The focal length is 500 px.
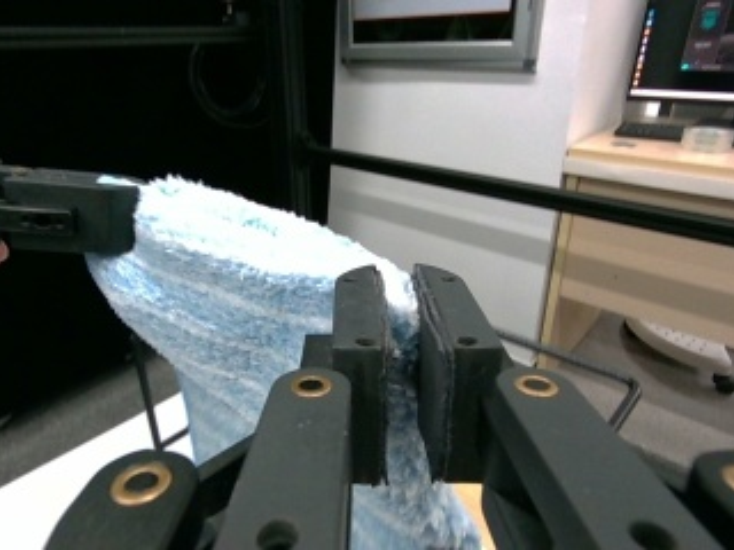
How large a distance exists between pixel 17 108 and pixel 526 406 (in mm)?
1326

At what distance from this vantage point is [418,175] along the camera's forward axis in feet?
4.002

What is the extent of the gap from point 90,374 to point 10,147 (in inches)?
29.88

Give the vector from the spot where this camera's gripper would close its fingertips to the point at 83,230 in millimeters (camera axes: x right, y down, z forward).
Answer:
(-103, -22, 55)

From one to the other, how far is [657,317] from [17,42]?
156.2 centimetres

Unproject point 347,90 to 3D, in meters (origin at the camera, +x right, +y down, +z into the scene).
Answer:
(-0.064, -0.596, 1.606)

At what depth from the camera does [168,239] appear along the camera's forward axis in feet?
0.530

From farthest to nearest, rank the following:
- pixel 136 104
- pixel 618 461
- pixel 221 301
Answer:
pixel 136 104 > pixel 221 301 > pixel 618 461

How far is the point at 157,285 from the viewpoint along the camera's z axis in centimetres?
16.5

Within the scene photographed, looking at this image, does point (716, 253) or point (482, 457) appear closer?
point (482, 457)

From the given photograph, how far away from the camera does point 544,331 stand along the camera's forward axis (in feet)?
4.846

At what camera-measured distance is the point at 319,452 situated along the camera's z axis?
0.182ft

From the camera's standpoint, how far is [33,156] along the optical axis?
111.2 centimetres

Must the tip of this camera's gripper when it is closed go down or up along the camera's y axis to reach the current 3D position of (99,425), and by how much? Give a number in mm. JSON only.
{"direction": "down", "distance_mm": 430}

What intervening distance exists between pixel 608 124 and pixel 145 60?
1.268 metres

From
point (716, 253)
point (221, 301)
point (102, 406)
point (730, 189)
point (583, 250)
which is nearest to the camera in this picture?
point (221, 301)

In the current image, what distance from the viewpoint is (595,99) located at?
1312 mm

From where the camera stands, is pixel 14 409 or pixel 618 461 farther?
pixel 14 409

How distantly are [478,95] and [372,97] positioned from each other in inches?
14.28

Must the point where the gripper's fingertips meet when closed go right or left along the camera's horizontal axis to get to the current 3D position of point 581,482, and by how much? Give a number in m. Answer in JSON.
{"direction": "right", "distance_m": 0.017}

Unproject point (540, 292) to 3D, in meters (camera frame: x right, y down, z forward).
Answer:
(0.491, 0.049, 1.430)

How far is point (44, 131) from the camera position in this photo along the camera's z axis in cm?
111.7

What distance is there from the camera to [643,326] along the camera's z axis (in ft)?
5.496

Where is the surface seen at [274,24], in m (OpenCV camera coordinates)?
(-0.248, -0.669, 1.315)

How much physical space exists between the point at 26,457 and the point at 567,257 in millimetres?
1555

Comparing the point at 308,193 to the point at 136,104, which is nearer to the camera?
the point at 136,104

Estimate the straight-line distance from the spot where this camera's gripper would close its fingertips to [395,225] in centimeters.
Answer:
159.2
